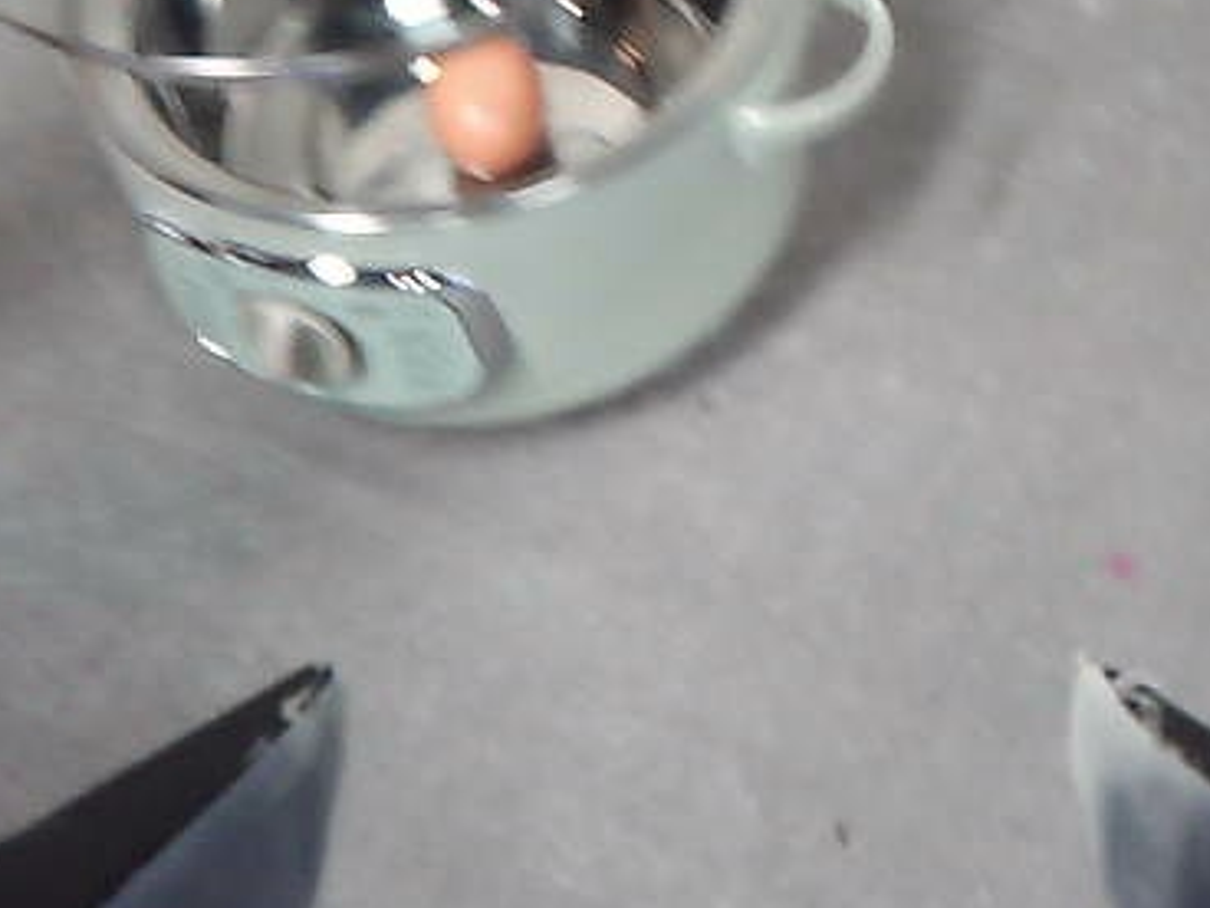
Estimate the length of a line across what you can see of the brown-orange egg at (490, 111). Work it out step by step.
Actual size ≈ 4.1 cm
Edges: (429, 124), (545, 101)
Size in the image = √((545 - 429)² + (124 - 101)²) = 118 px
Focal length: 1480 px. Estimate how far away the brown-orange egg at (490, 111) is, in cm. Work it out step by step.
Distance = focal length × actual size / size in the image = 1480 × 4.1 / 118 = 51.4 cm
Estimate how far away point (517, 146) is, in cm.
52.2
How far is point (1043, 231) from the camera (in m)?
0.570
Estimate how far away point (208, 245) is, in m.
0.447
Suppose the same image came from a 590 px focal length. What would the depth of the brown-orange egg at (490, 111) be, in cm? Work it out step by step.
Distance = focal length × actual size / size in the image = 590 × 4.1 / 118 = 20.5 cm
